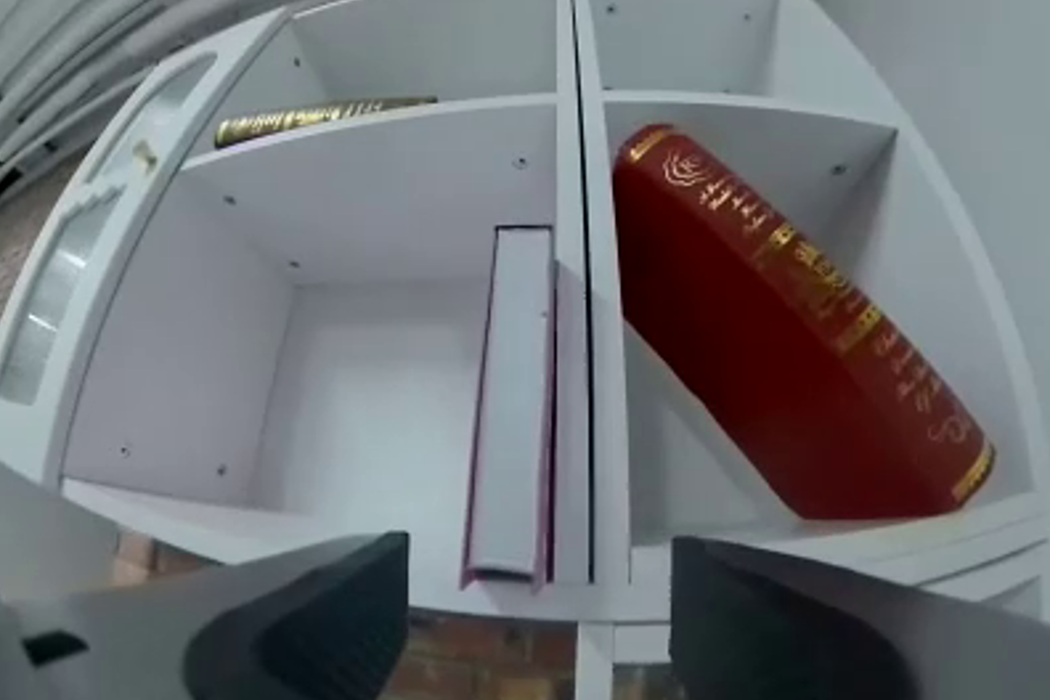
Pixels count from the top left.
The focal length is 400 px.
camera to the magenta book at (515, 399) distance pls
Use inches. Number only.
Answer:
6.3
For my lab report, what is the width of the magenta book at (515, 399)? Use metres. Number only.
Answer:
0.030
